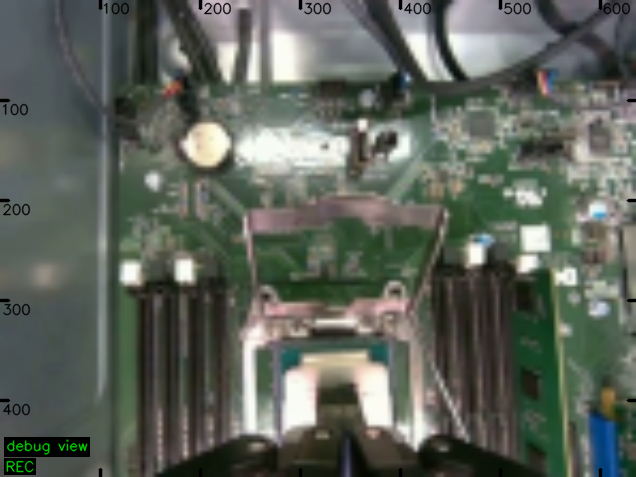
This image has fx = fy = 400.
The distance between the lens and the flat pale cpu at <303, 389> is sixteen centimetres.
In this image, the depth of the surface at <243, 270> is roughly seventeen centimetres.
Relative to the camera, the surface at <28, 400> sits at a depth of eleven centimetres.
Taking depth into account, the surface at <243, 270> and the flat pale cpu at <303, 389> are five centimetres apart.
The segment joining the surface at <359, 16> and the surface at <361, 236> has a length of eight centimetres.
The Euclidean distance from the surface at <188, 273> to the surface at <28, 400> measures six centimetres.
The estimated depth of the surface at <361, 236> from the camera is seventeen centimetres.
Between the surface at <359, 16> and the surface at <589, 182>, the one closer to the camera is the surface at <359, 16>.
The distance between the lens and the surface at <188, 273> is fifteen centimetres.
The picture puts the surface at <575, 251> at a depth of eighteen centimetres.
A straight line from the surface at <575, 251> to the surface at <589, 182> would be three centimetres long.
